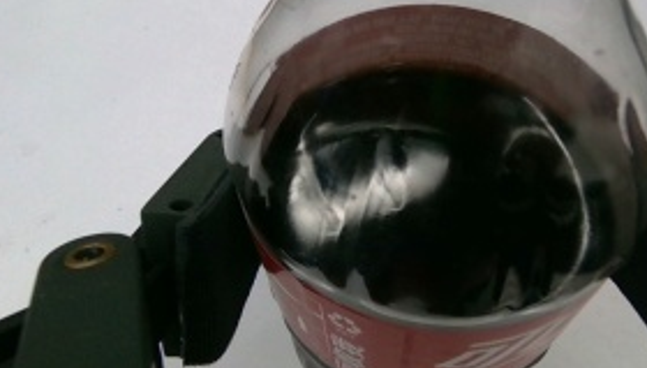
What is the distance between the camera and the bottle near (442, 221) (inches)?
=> Somewhere near 2.4 inches.
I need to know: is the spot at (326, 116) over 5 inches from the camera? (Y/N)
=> N
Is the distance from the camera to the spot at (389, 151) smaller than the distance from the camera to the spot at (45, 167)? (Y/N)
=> Y
